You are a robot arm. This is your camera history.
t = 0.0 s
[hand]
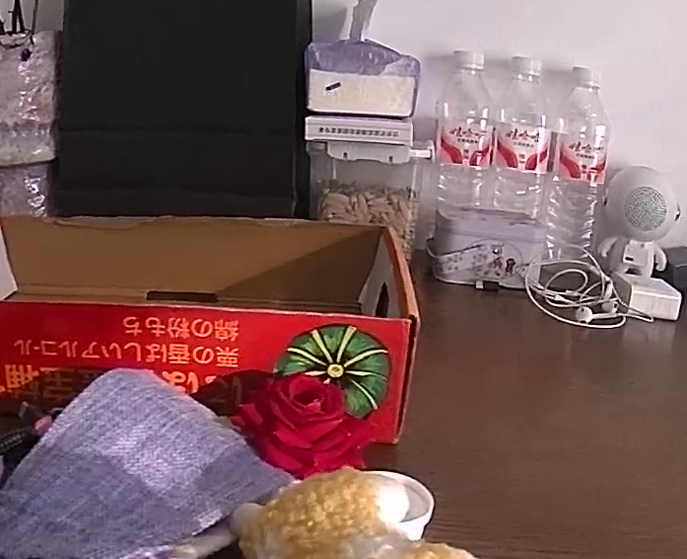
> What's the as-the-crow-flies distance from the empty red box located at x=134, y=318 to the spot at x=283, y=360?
7.8 cm.
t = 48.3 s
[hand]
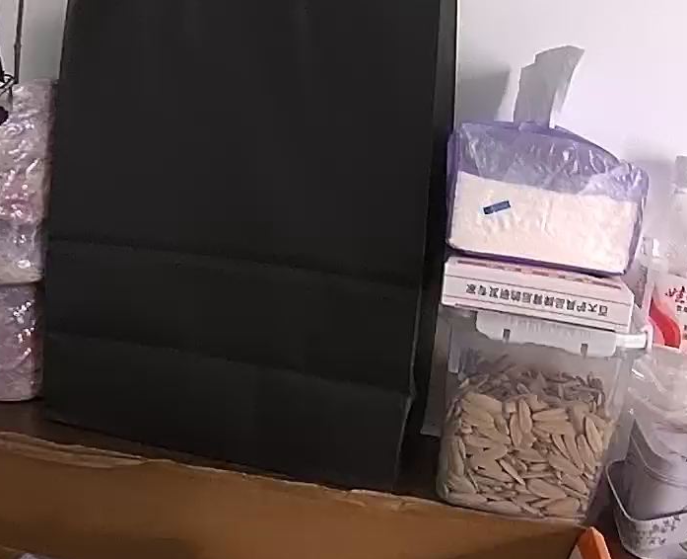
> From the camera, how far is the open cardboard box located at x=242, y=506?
28.0 cm.
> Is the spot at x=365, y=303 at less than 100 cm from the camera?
Yes.
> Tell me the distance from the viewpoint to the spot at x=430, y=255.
41.2 cm.
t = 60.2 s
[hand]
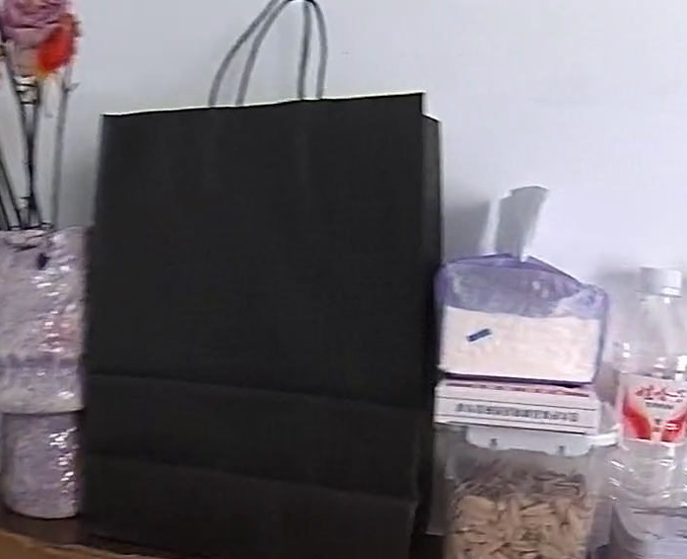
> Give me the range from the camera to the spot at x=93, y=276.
53.1 cm.
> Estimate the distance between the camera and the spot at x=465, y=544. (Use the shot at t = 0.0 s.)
30.2 cm.
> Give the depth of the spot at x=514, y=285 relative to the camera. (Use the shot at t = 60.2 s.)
43.0 cm.
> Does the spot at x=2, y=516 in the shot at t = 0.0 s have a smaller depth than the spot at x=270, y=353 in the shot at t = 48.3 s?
Yes.
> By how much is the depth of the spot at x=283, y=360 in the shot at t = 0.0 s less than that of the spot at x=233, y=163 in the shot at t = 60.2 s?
14.4 cm.
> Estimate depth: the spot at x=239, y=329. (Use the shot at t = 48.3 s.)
44.5 cm.
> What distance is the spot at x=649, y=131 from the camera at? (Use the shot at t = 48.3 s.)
46.8 cm.
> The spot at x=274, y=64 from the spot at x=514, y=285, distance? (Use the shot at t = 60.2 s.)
28.9 cm.
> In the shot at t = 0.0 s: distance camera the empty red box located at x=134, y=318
35.8 cm.
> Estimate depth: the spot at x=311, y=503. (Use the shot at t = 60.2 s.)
48.5 cm.
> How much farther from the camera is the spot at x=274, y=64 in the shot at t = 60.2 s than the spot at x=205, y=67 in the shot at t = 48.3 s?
16.0 cm.
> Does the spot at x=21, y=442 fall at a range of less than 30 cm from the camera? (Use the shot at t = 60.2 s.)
No.
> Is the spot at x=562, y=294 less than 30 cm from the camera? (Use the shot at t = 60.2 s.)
No.
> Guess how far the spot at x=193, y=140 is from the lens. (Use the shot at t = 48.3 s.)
44.0 cm.
